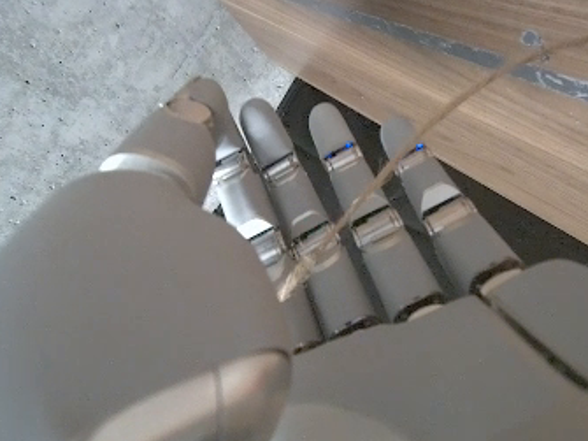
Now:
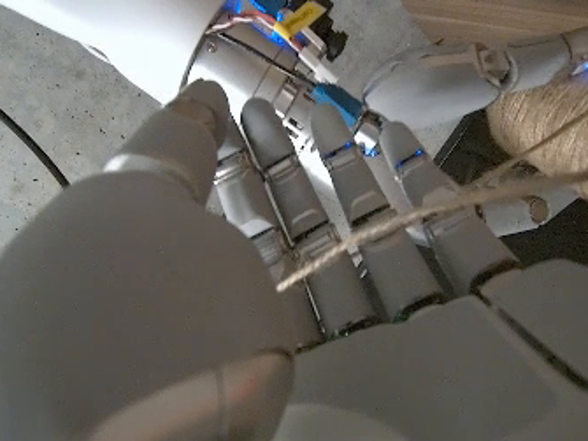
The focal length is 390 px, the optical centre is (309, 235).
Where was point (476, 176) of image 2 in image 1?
hidden
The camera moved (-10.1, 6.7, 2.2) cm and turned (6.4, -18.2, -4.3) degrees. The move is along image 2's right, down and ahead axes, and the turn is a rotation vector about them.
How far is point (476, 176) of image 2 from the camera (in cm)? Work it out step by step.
In image 1: hidden, so can't triangulate
Estimated depth ≈ 74.6 cm
